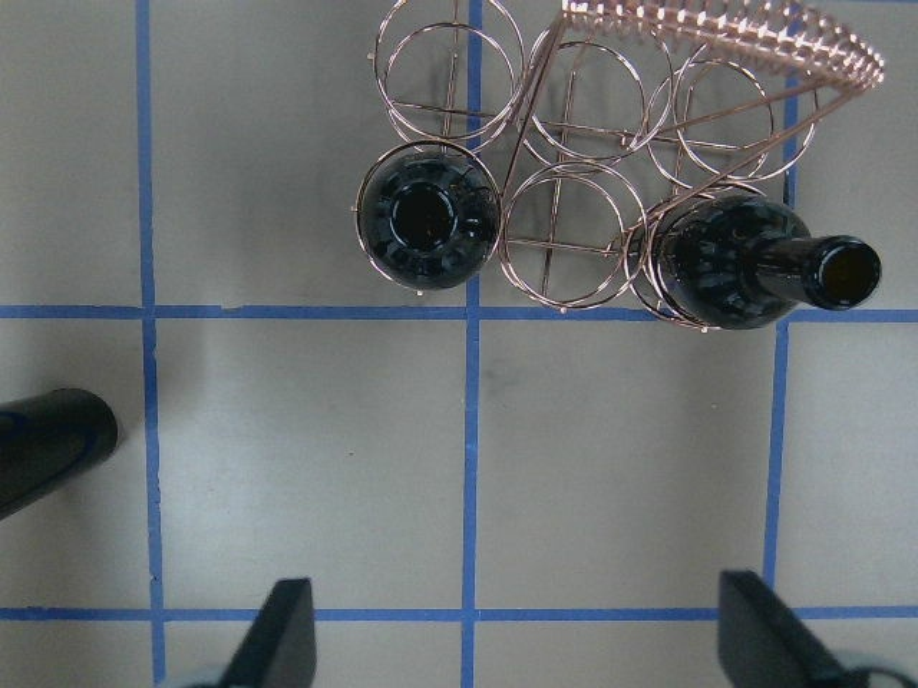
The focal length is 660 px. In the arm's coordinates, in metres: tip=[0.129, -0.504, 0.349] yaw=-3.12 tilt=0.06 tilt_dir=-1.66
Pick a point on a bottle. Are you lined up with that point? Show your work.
Bottle: at (735, 258)
Where the gripper would land: (476, 404)
Gap right in the image ~ 0.124 m
Gap up in the image ~ 0.094 m
Image right, in the arm's axes = (cos(yaw), sin(yaw)) = (cos(-3.12), sin(-3.12)) = (-1.000, -0.022)
Image up, in the arm's axes = (-sin(yaw), cos(yaw)) = (0.022, -1.000)
Move = gap right * image right + gap up * image up = 0.124 * (-1.000, -0.022) + 0.094 * (0.022, -1.000) = (-0.122, -0.097) m
New position = tip + move = (0.129, -0.504) + (-0.122, -0.097) = (0.007, -0.601) m
Distance to move = sqrt((-0.122)**2 + (-0.097)**2) = 0.156 m
Lined up (within 0.02 m)? 0.156 >= 0.02, so no
